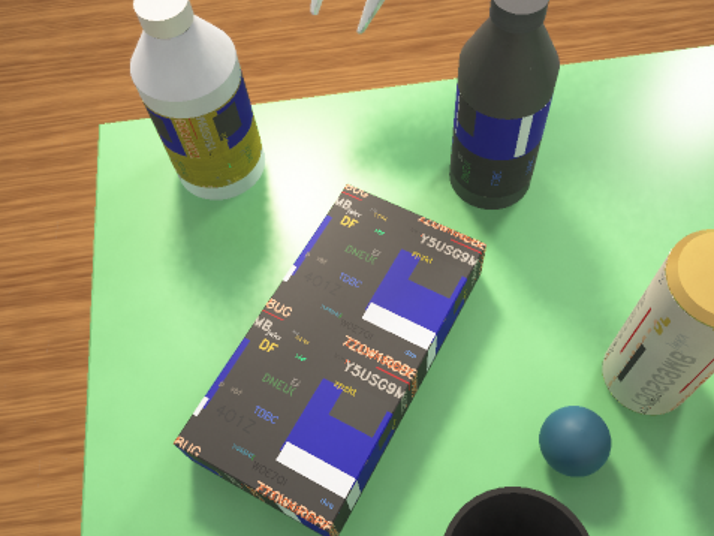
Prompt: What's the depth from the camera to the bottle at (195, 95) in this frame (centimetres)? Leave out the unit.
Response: 43.9

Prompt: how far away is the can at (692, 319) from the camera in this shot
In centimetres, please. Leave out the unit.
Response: 32.8

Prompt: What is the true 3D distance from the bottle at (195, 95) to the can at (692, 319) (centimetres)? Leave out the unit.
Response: 29.7

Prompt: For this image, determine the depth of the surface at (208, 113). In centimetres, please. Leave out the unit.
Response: 45.3

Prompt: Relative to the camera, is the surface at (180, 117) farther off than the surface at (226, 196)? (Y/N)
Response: N

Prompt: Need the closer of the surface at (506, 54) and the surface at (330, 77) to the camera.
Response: surface at (506, 54)

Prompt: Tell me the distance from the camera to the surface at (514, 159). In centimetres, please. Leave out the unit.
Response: 46.3

